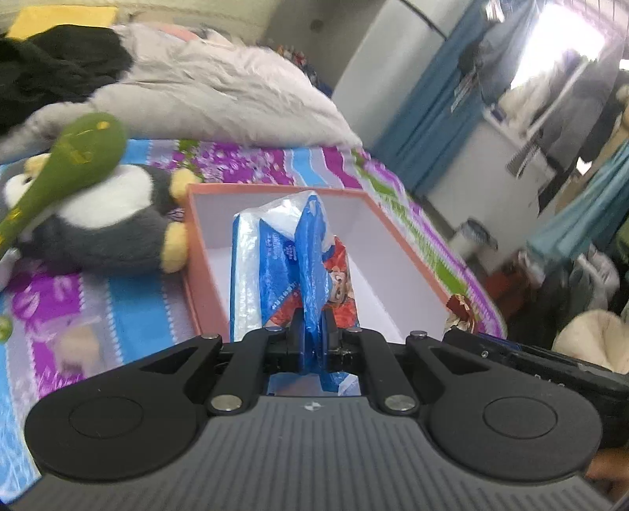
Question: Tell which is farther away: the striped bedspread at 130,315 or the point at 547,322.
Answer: The point at 547,322 lies farther out.

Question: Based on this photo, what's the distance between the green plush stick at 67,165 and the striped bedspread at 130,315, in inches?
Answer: Roughly 7.6in.

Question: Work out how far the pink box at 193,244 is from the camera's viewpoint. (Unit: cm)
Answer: Looks like 30.2cm.

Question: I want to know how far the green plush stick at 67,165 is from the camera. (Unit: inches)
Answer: Maybe 9.2in.

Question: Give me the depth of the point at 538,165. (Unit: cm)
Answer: 157.3cm.

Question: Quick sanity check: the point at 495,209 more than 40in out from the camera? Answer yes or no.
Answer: Yes.

